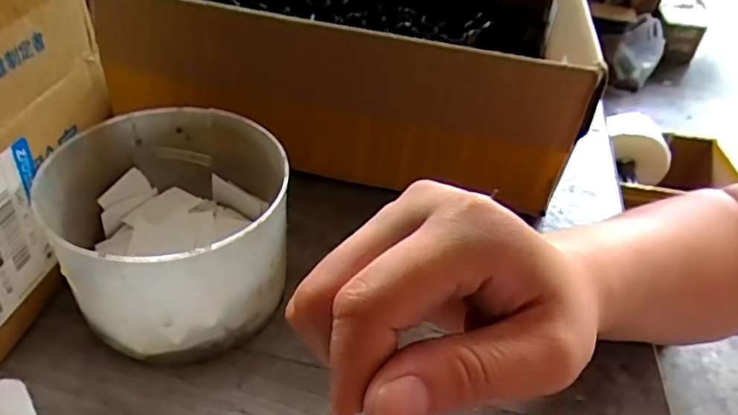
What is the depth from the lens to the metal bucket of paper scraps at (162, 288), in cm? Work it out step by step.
Edge pixels: (32, 207), (286, 207)
Real size parallel to the image plane ~ 13.3 cm
Size in pixels = 286 - 32 = 254 px
Focal length ~ 550 px
Depth = focal length * real size / size in pixels = 550 * 13.3 / 254 = 28.8 cm
